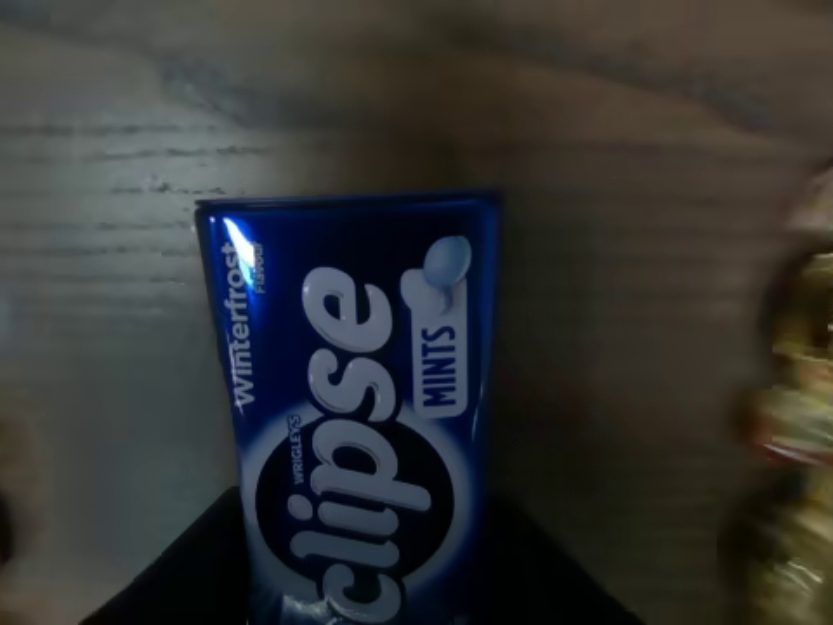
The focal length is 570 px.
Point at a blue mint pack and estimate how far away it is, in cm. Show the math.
Pixel: (351, 278)
Edges: (232, 415), (485, 407)
Span in the image = √((485 − 232)² + (415 − 407)²) = 253 px
Physical span ≈ 3.2 cm
Depth = focal length × physical span ÷ span in the image = 570 × 3.2 ÷ 253 = 7.2 cm
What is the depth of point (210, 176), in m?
0.10
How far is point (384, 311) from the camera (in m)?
0.07
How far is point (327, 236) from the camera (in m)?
0.07
